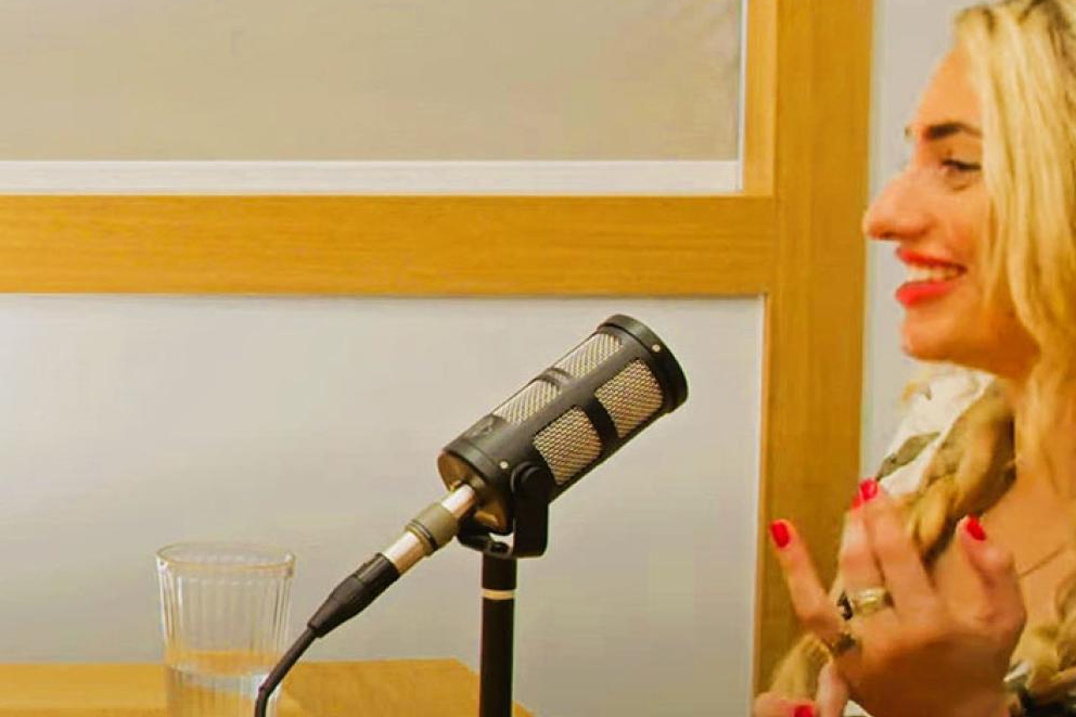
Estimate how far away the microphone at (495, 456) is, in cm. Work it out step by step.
Opposite edges: (624, 315), (322, 637)
Actual span across the view: about 23.2 cm
Apparent span = sqrt((624 - 322)^2 + (637 - 315)^2) = 441 px
Focal length: about 4310 px
Depth = focal length * actual span / apparent span = 4310 * 23.2 / 441 = 226.7 cm
